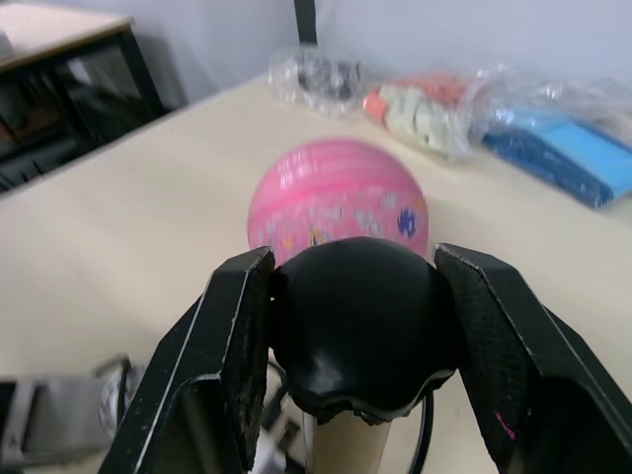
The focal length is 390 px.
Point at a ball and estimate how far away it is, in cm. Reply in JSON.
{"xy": [332, 190], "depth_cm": 32.4}
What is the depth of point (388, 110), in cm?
63.2
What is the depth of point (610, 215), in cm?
47.1
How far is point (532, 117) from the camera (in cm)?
55.6
